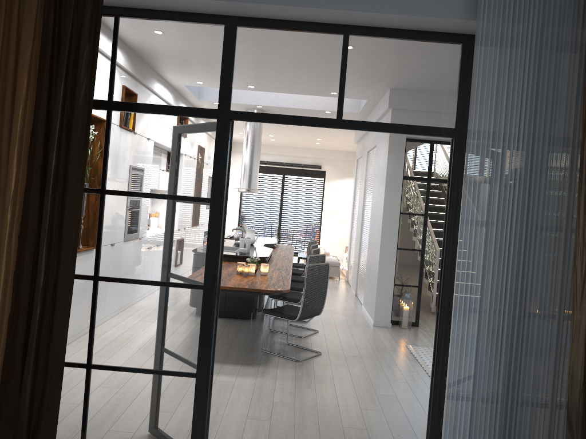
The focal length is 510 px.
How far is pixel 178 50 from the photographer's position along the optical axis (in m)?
2.98

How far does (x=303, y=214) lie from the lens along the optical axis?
52.2ft

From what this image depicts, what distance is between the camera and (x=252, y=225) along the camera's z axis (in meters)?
15.9

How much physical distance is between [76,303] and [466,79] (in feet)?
8.64

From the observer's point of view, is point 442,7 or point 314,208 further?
point 314,208

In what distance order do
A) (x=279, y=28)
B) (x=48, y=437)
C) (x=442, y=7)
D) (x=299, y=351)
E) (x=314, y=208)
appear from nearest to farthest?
(x=48, y=437) → (x=442, y=7) → (x=279, y=28) → (x=299, y=351) → (x=314, y=208)

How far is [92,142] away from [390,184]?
487 cm

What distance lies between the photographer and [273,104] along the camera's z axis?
9.77ft

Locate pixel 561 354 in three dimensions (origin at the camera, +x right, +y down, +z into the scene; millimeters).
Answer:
(1430, 791, 2700)

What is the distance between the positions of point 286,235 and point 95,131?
42.8 ft

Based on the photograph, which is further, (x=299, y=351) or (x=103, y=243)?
(x=299, y=351)

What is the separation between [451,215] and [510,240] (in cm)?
37

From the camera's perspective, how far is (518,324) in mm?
2719

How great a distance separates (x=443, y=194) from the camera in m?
15.8

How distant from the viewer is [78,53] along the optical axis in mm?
2680

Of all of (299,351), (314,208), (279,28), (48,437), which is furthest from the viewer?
(314,208)

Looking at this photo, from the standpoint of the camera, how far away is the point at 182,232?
2.99 metres

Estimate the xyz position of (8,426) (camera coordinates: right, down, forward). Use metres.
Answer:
(-1.49, 1.16, 2.66)

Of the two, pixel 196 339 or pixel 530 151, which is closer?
pixel 530 151

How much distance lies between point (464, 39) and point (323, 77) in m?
0.85

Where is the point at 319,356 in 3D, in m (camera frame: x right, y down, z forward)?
(0.28, 1.63, 5.49)

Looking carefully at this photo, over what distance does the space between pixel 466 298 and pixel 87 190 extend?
2236 mm

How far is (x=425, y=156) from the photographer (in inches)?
288
